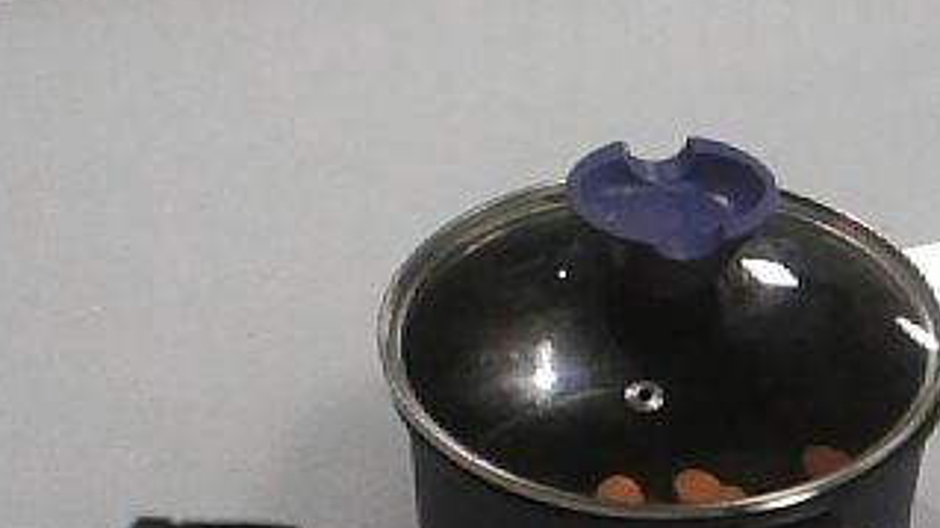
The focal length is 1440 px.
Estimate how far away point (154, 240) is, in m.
0.621
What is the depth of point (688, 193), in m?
0.409
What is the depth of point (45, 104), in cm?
71.6
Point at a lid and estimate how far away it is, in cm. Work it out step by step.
Position in the image: (643, 337)
Edges: (385, 350), (937, 310)
Span in pixels = √((937 - 385)² + (350 - 310)²) = 553 px
Actual span ≈ 16.5 cm
Distance = focal length × actual span / span in pixels = 1440 × 16.5 / 553 = 43.0 cm
